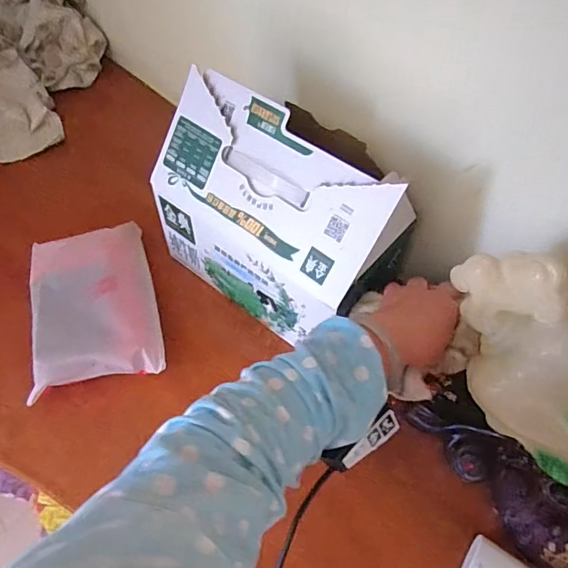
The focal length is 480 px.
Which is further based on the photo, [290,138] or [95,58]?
[95,58]

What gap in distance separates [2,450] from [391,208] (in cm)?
50.7

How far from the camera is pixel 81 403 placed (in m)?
0.57

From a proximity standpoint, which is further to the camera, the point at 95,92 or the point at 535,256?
the point at 95,92

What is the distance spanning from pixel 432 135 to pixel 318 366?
1.105 ft

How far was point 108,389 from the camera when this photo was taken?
1.909 feet

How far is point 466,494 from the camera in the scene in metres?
0.52

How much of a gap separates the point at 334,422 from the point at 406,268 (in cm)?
27.4

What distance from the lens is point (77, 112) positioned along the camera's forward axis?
876 mm

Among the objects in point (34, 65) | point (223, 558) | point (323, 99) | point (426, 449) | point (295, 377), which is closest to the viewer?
point (223, 558)

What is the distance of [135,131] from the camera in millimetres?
892

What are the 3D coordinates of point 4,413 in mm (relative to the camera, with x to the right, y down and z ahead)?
(-329, 153, 564)

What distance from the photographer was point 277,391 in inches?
13.15

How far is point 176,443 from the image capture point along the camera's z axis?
0.28 m

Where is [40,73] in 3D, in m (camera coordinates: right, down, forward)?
(-0.443, -0.381, 0.869)

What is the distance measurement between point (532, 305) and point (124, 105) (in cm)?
82.3

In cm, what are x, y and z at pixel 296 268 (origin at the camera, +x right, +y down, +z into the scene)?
(1.3, -1.6, 50.2)

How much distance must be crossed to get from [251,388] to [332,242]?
0.640 ft

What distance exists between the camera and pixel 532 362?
374mm

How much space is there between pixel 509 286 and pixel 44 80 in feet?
2.85

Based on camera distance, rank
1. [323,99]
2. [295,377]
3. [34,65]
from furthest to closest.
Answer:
[34,65] > [323,99] > [295,377]

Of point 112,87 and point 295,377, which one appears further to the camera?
point 112,87

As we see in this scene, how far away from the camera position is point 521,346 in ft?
1.24
